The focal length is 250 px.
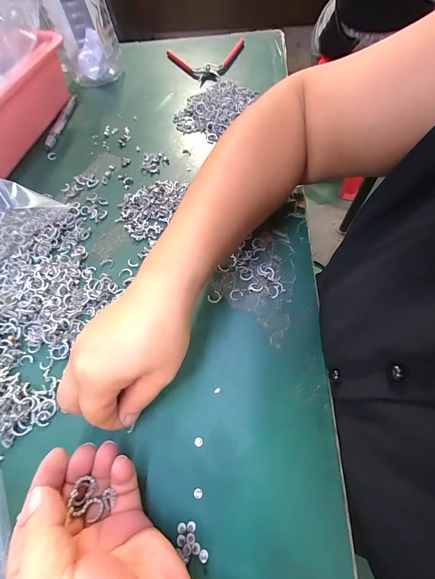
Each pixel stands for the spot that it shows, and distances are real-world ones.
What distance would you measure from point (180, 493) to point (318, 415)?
4.61 inches

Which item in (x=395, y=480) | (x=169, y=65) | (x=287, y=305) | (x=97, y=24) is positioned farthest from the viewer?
(x=169, y=65)

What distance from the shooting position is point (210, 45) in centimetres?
49.8

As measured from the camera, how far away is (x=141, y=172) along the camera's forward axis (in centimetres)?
34.3

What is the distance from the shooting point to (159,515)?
0.179 m

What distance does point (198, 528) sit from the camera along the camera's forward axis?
0.174 meters

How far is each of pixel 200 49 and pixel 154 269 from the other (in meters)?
0.570

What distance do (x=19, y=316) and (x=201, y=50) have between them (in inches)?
23.07

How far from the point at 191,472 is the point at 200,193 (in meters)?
0.209

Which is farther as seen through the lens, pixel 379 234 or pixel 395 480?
pixel 379 234

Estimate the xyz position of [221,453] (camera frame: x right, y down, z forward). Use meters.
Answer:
(0.003, 0.124, 0.193)

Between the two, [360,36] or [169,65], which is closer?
[169,65]

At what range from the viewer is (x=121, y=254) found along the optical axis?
0.938ft

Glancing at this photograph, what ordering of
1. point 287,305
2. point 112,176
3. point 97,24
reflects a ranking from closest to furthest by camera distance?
point 287,305
point 112,176
point 97,24

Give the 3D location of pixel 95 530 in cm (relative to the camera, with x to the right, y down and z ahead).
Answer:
(-7.5, 14.7, 15.5)

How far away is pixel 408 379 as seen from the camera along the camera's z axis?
0.145 metres

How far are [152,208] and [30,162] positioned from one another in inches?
8.83

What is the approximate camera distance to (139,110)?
1.333ft

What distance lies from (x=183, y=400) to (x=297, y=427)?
0.092 meters

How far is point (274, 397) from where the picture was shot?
20.6 centimetres

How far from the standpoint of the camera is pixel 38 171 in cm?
36.1

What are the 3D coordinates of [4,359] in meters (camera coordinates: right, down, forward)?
(-0.198, 0.065, 0.236)
